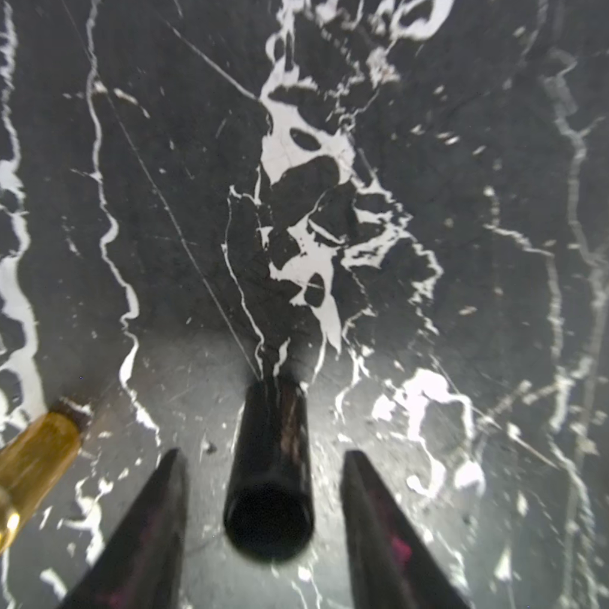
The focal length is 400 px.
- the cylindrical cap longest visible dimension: 1.9 inches
